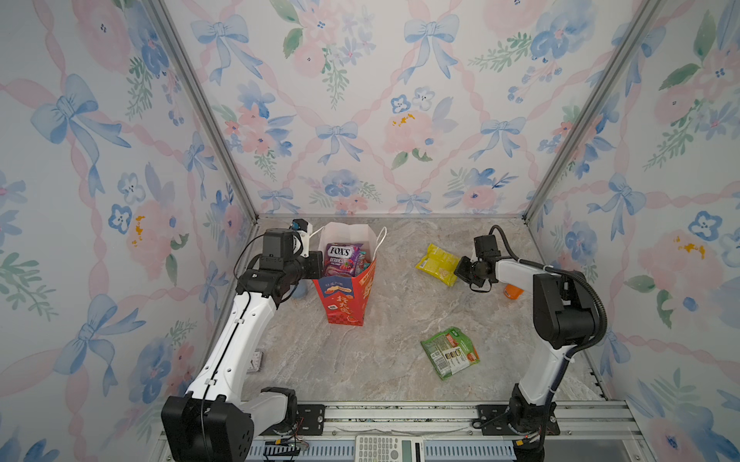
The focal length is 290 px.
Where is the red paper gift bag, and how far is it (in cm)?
(344, 299), 81.0 cm
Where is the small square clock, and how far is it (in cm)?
(255, 365), 81.8 cm
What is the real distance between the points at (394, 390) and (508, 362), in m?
0.349
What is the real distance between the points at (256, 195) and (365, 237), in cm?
57.6
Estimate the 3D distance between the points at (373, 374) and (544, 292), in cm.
51.8
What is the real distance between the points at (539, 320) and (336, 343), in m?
0.569
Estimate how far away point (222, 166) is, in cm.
103.1
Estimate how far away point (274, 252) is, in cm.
58.0
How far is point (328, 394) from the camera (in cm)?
79.9
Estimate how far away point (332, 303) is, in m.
0.835
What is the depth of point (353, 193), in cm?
118.3
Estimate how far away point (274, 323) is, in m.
0.926
